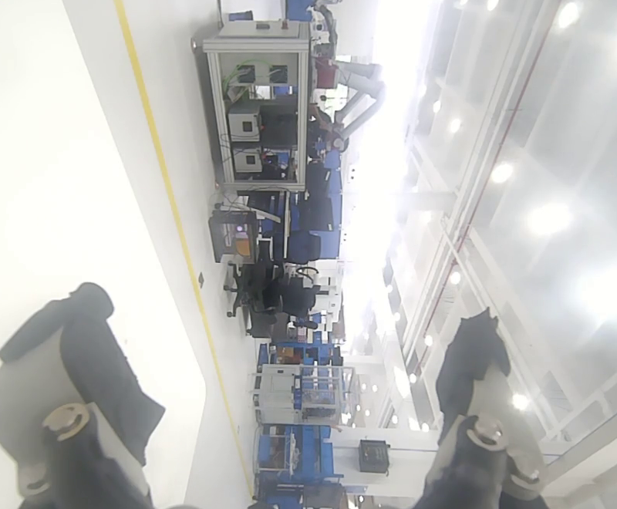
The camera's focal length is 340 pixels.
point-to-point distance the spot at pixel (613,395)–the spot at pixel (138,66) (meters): 5.07
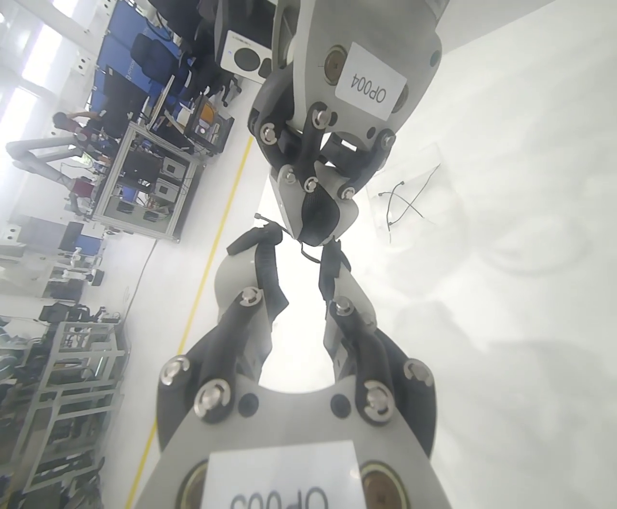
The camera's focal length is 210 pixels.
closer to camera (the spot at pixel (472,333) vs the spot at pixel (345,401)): spot at pixel (345,401)
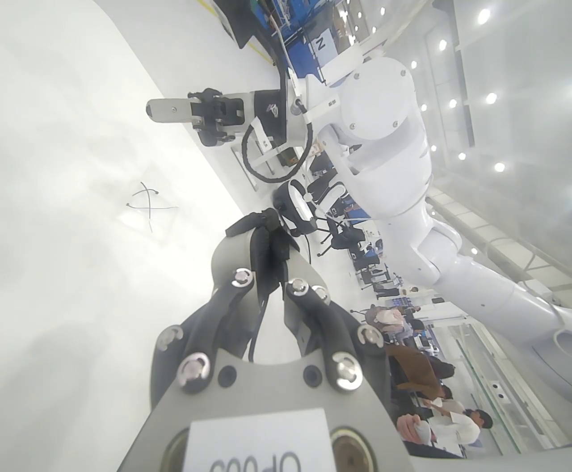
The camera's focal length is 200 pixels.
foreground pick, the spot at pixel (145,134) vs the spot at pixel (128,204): spot at pixel (128,204)
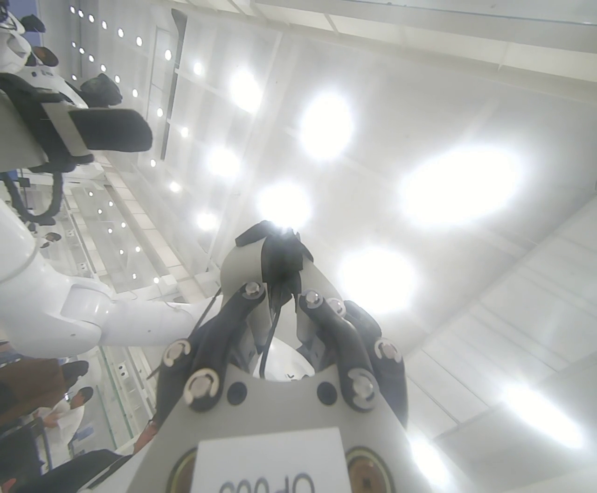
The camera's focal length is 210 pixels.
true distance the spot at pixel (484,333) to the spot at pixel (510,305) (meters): 0.63
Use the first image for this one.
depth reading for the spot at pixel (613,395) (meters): 3.57
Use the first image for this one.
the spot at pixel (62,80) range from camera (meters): 0.40
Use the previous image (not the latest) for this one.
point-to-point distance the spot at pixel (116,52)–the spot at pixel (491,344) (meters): 7.16
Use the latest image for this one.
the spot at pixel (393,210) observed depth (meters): 3.88
